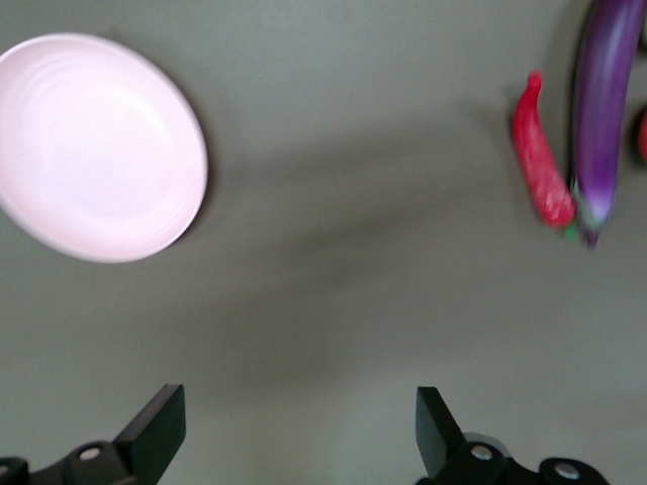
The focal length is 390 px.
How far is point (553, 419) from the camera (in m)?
0.515
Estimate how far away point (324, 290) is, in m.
0.433
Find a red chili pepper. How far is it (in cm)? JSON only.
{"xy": [547, 186], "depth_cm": 37.6}
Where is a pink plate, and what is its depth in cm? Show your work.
Position in the image: (104, 154)
Opposite edges: (103, 38), (103, 261)
Size in pixels = 261 - 38 = 223 px
Actual size: about 20.1 cm
Depth = focal length * actual size / size in pixels = 390 * 20.1 / 223 = 35.2 cm
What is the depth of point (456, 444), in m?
0.113
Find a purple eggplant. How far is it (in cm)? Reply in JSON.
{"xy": [612, 35], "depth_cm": 31.5}
